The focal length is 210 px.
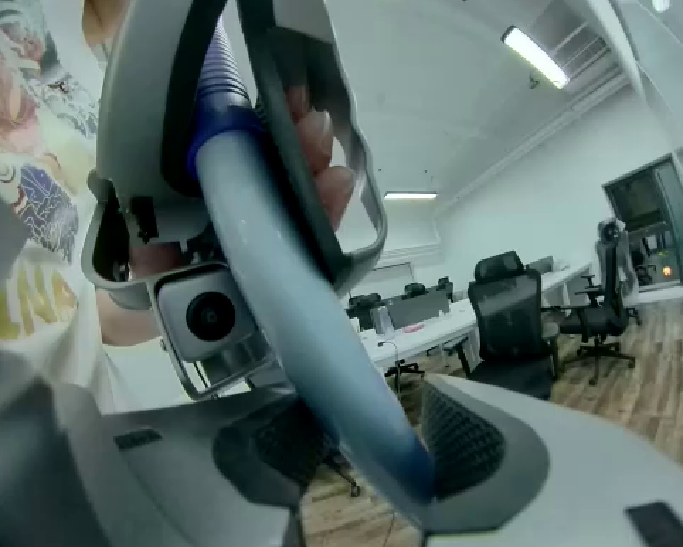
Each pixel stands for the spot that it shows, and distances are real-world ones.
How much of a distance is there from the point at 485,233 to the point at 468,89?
3034mm

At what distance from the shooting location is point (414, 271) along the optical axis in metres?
5.874

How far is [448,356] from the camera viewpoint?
3.075 meters

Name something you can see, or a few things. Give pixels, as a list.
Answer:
- smooth pole (299, 311)

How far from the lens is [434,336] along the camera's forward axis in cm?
144.8

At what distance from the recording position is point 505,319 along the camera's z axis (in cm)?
130.7

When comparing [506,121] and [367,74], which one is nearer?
[367,74]

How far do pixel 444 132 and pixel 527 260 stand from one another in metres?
3.004

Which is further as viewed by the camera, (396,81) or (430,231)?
(430,231)

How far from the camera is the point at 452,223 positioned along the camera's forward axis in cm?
513.0

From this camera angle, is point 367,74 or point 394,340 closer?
point 394,340

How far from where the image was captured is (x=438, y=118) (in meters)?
2.973

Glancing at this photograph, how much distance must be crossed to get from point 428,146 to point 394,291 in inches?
148.41

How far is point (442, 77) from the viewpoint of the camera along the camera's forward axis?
86.97 inches

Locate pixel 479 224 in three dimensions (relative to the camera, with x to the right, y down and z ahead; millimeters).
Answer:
(3206, -1168, 4298)

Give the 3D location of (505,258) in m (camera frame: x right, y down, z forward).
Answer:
(1.245, -0.116, 1.348)

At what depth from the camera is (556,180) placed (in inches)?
94.97

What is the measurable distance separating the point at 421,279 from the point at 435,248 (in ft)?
3.249
